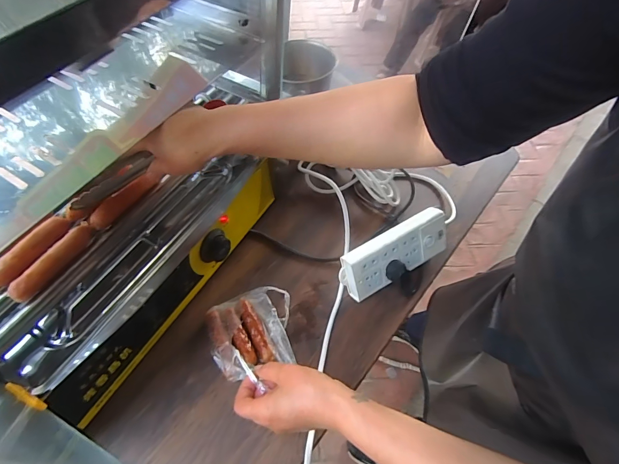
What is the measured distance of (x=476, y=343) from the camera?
0.64 meters

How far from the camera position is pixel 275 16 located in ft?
1.46

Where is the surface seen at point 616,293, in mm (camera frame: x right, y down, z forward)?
(193, 39, 252)

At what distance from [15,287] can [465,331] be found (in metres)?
0.64

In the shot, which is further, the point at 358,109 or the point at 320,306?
the point at 320,306

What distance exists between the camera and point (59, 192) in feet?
1.40

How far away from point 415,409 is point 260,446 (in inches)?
33.90

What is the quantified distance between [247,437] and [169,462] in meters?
0.11

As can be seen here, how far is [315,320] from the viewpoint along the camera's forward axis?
0.58m

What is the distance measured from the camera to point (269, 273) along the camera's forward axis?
62.4 centimetres

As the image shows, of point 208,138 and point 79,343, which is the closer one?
point 208,138

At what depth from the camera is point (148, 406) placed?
1.593 ft

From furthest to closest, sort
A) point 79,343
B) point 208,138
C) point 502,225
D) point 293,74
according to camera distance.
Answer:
1. point 502,225
2. point 293,74
3. point 79,343
4. point 208,138

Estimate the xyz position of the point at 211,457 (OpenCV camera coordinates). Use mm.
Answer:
(-131, 301, 469)

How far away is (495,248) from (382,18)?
164.8cm

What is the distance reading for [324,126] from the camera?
1.199 feet

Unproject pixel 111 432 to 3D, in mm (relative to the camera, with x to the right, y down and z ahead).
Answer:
(-267, 270, 459)

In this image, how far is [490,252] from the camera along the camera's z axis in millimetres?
1584

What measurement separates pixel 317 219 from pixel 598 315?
1.543 ft

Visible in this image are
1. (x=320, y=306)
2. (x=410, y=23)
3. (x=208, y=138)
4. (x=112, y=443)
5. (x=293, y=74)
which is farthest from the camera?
(x=410, y=23)

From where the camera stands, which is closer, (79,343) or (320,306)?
(79,343)

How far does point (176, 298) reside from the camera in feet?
1.74

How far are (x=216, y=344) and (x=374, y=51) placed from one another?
7.796ft
